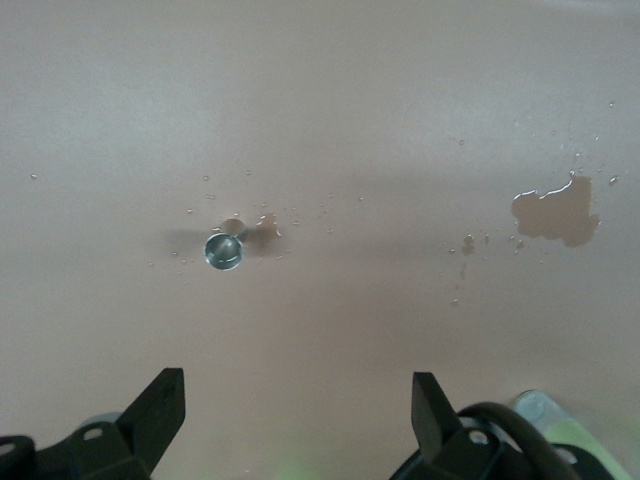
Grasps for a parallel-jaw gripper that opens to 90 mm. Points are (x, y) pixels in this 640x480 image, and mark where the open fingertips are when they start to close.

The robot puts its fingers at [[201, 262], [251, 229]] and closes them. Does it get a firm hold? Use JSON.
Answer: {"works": true}

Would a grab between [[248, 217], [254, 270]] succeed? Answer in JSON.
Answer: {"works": false, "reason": "slips"}

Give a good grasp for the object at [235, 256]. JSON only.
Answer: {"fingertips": [[202, 234], [249, 257]]}

